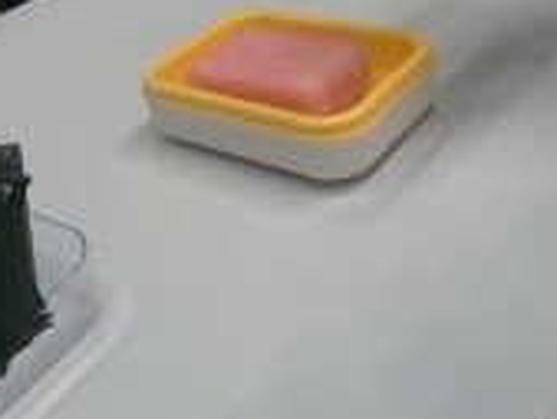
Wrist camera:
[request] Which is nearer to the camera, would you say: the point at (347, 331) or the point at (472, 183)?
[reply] Out of the point at (347, 331) and the point at (472, 183), closest to the camera is the point at (347, 331).
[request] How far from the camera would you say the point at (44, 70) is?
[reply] By my estimate, the point at (44, 70) is 0.470 m from the camera.
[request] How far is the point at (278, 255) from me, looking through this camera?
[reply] The estimated depth of the point at (278, 255) from the camera is 0.287 m.
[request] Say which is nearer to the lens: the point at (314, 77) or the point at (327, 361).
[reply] The point at (314, 77) and the point at (327, 361) differ in depth, and the closer of them is the point at (327, 361).
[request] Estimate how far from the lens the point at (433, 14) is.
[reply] The distance from the camera to the point at (433, 14) is 0.440 m.
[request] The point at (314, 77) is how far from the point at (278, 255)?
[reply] Measured in 3D, the distance from the point at (278, 255) to the point at (314, 77) is 0.082 m.
